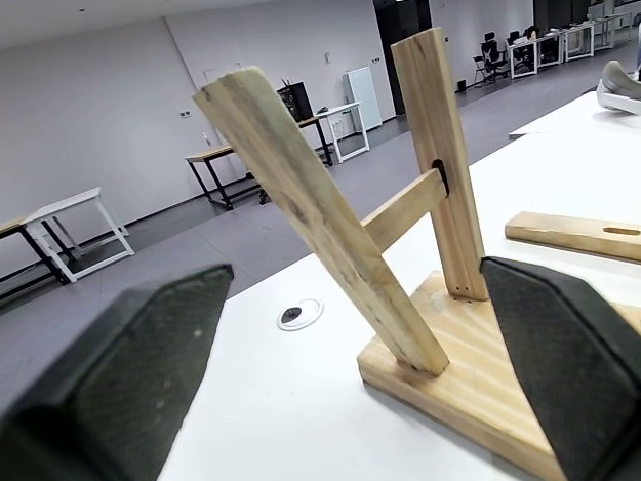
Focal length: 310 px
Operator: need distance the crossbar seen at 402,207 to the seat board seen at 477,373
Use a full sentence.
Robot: The straight-line distance between the crossbar seen at 402,207 and the seat board seen at 477,373 is 12.3 cm.
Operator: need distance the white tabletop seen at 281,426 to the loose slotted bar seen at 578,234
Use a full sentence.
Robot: The straight-line distance between the white tabletop seen at 281,426 and the loose slotted bar seen at 578,234 is 35.0 cm.
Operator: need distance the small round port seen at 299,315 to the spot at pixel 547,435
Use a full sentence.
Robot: The straight-line distance between the small round port seen at 299,315 and the spot at pixel 547,435 is 31.5 cm.
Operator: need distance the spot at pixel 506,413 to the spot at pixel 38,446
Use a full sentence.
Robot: The straight-line distance between the spot at pixel 506,413 and the spot at pixel 38,446 is 21.0 cm.
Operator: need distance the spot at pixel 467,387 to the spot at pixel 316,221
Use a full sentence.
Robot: The straight-line distance between the spot at pixel 467,387 and the spot at pixel 316,221 is 14.8 cm.
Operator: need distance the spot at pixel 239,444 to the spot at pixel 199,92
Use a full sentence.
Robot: The straight-line distance between the spot at pixel 239,444 and the spot at pixel 199,92 is 24.9 cm.
